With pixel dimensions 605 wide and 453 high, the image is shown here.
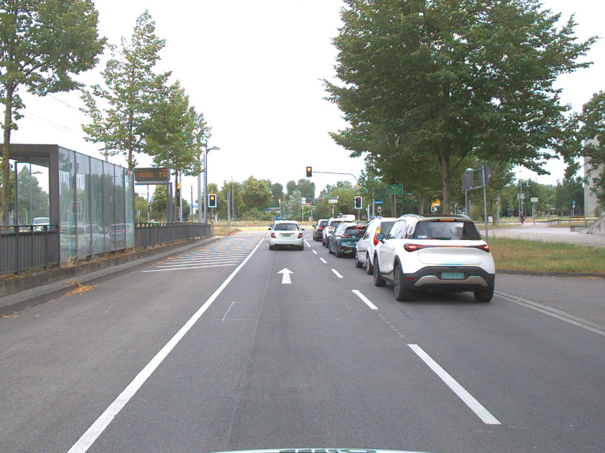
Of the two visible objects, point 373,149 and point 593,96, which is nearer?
point 373,149

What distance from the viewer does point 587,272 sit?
1644 centimetres

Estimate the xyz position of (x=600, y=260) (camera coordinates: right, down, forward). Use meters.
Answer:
(9.27, 1.01, 19.11)

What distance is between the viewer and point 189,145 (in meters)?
31.6

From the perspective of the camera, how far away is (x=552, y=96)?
890 inches

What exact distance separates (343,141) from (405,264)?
2121cm

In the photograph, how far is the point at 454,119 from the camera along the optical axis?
2149 cm

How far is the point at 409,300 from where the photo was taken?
1175cm

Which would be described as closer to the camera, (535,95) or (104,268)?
(104,268)

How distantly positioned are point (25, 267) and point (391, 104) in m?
14.6

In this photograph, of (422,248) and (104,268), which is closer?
(422,248)

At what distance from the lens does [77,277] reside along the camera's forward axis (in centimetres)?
1442

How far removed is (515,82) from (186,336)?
1986 centimetres

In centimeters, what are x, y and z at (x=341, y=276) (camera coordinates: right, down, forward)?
(107, 131, 1680)

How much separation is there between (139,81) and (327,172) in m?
29.0

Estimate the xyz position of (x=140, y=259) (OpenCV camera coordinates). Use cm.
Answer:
(-550, 108, 2062)

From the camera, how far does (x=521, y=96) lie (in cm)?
2285

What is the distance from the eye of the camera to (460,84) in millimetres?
23289

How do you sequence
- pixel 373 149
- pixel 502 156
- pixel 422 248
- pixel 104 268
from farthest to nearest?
pixel 373 149 > pixel 502 156 > pixel 104 268 > pixel 422 248

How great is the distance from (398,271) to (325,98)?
13938 mm

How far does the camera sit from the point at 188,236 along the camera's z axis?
33327 millimetres

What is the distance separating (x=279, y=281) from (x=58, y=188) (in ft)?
18.2

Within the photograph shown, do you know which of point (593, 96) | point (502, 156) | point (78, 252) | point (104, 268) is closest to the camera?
point (78, 252)
